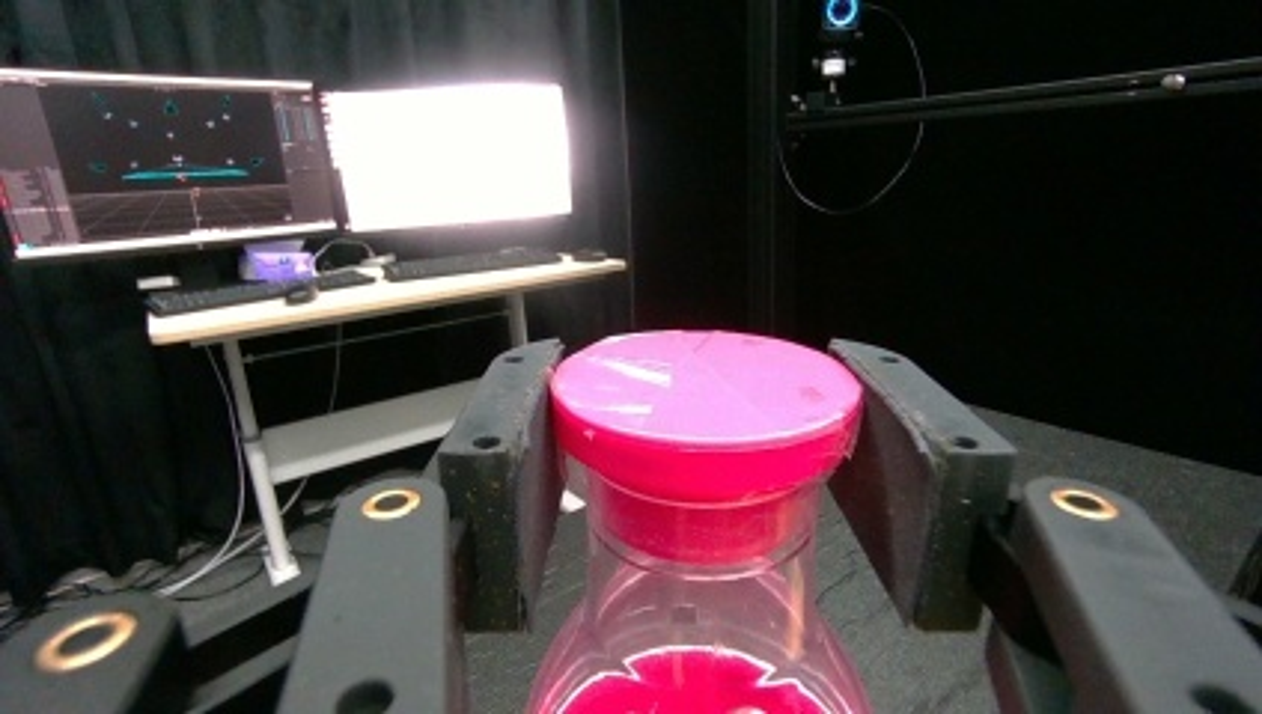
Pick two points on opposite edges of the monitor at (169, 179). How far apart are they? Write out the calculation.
True size ≈ 35.3 cm
Edge pixels: (169, 78), (169, 248)
Size in the image = 248 − 78 = 170 px
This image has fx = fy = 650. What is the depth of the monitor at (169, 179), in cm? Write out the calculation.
Distance from the camera = focal length × true size ÷ size in the image = 650 × 35.3 ÷ 170 = 135.0 cm
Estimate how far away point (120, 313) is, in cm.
155.2
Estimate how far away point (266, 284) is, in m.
1.442
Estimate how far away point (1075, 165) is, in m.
1.006
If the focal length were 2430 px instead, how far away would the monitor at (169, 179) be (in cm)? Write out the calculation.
Distance from the camera = focal length × true size ÷ size in the image = 2430 × 35.3 ÷ 170 = 504.6 cm
